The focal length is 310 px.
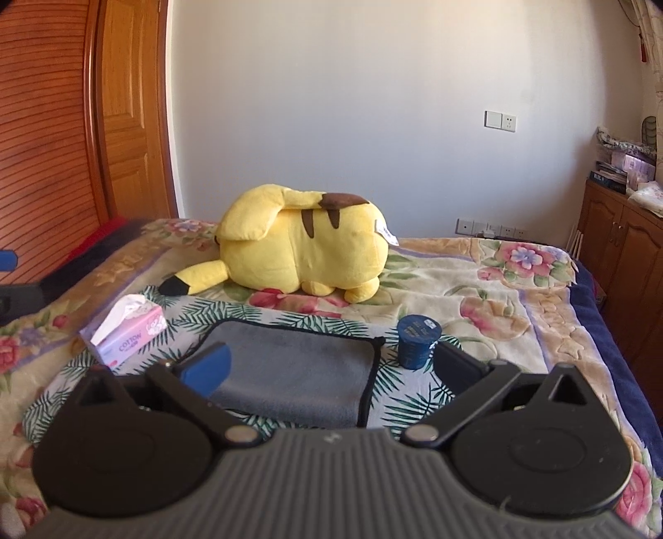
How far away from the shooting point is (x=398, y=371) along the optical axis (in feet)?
1.464

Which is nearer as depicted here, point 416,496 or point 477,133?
point 416,496

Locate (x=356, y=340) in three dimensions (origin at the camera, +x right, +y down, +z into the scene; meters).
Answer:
(0.038, 0.112, 0.500)

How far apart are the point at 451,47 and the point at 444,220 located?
0.926 metres

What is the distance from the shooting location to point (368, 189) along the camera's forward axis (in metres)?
1.566

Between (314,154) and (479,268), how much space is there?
1.109 m

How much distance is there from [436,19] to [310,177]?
3.616 ft

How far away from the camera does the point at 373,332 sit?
52.7cm

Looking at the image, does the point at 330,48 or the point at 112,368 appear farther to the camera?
the point at 330,48

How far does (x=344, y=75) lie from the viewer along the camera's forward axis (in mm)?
1299

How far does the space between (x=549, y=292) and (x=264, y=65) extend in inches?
64.37

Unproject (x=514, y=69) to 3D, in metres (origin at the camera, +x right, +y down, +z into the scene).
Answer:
(0.894, -1.002, 1.067)

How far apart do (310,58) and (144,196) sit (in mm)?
1211

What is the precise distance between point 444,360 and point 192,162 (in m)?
1.988

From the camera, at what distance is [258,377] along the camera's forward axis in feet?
1.351

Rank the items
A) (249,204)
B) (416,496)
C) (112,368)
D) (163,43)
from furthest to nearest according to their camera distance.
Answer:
(163,43) → (249,204) → (112,368) → (416,496)

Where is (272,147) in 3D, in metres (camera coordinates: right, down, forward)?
(-0.340, -0.689, 1.566)

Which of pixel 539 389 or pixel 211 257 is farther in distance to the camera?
pixel 211 257

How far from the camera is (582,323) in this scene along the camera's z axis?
1.778 ft

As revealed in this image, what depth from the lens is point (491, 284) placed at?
0.685 metres

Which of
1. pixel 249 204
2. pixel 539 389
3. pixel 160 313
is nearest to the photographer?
pixel 539 389

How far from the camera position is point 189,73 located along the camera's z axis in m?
1.412

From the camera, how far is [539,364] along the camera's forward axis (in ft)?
1.485
